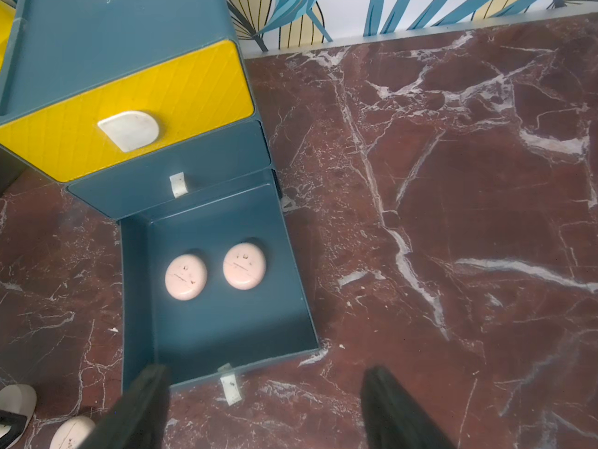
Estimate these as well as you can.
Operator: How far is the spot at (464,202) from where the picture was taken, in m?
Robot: I'd estimate 0.377 m.
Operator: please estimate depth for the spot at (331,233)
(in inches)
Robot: 14.9 in or so.
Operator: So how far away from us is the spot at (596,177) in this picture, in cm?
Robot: Depth: 37.4 cm.
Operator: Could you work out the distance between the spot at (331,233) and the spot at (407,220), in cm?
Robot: Best guess: 8.6 cm.
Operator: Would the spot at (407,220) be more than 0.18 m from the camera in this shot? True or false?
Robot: True.
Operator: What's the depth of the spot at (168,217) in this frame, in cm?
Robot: Around 40.0 cm.
